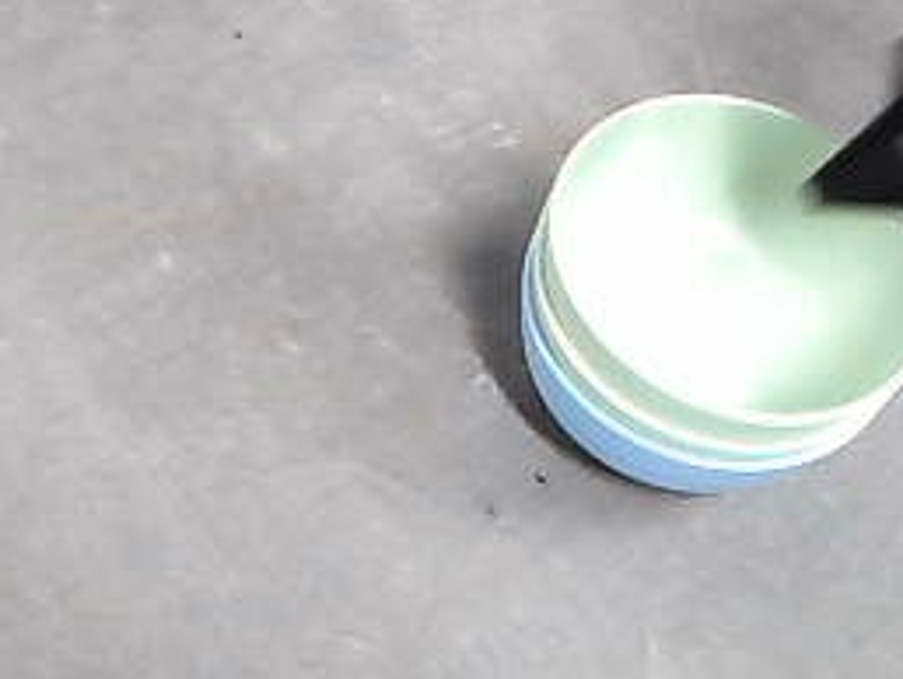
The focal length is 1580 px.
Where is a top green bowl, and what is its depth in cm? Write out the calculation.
Location: (736, 299)
Edges: (592, 132), (872, 411)
Span in the image = √((872 - 592)² + (411 - 132)²) = 395 px
Physical span ≈ 13.9 cm
Depth = focal length × physical span / span in the image = 1580 × 13.9 / 395 = 55.6 cm
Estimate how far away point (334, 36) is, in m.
0.689
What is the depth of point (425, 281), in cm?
63.2
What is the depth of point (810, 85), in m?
0.703
